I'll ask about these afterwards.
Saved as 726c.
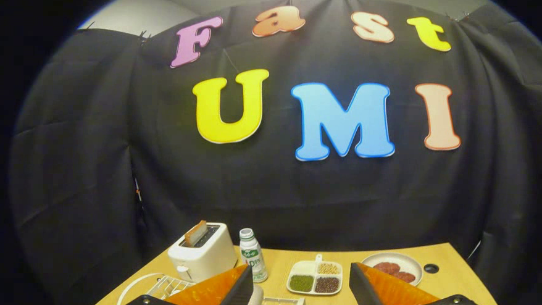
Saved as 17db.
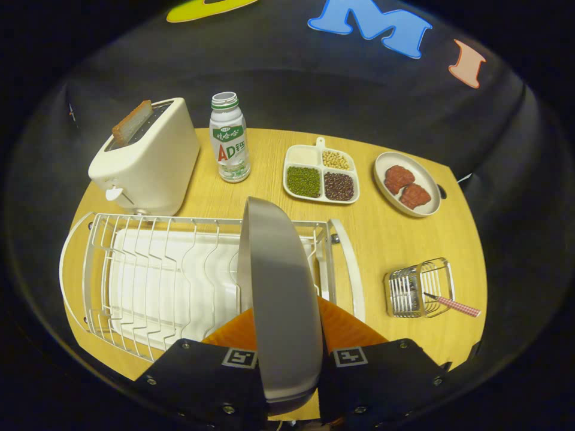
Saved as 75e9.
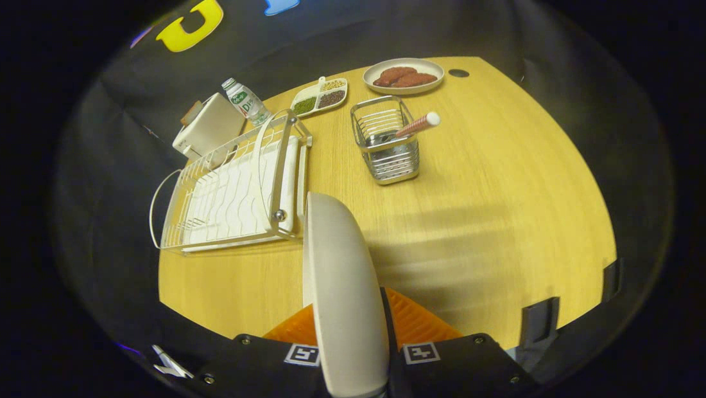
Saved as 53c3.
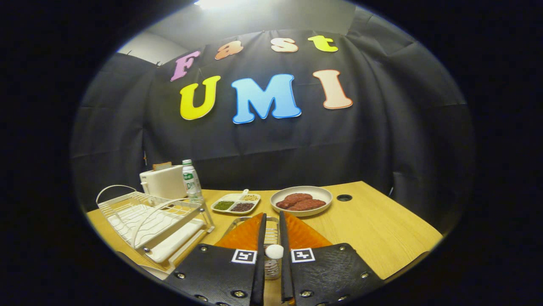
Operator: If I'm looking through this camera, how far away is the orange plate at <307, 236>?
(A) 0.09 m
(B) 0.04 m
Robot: (A)
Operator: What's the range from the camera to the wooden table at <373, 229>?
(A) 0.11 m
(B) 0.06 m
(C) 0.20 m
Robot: (C)
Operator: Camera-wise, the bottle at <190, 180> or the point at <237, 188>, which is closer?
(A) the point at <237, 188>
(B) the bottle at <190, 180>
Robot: (B)
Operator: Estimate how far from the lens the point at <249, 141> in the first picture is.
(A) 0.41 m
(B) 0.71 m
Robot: (B)
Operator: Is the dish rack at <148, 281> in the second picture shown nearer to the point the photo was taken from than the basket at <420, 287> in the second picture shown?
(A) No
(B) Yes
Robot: (A)
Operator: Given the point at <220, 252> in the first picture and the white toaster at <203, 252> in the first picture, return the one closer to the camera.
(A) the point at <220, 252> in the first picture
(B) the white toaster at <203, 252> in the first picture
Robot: (B)
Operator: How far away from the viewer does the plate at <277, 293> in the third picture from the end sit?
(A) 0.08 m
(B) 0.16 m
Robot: (A)
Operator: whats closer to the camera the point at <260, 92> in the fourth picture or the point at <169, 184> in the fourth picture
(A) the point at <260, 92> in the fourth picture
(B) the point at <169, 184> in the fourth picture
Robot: (B)
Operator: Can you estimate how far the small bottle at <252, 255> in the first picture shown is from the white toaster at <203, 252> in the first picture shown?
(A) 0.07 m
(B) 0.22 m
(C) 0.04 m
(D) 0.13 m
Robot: (D)
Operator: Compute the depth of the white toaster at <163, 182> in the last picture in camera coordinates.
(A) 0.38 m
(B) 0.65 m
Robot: (A)
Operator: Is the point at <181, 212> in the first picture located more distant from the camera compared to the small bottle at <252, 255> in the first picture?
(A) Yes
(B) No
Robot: (A)
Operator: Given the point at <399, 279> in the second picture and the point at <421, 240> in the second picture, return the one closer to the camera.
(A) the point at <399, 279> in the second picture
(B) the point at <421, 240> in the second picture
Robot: (A)
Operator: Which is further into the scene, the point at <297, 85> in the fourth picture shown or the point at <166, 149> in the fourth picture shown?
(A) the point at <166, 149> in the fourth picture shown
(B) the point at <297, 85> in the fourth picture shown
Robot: (A)
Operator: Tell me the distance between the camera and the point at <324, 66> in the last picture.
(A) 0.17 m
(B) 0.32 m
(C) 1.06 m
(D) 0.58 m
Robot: (D)
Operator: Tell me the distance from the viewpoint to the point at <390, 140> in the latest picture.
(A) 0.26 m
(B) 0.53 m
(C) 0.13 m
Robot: (B)
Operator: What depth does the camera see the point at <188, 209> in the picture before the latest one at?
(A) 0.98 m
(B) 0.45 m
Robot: (B)
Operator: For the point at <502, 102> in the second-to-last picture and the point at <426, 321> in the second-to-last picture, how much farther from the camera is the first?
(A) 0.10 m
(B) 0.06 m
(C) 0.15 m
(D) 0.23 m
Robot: (D)
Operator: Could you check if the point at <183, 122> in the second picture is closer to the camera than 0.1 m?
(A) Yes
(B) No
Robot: (B)
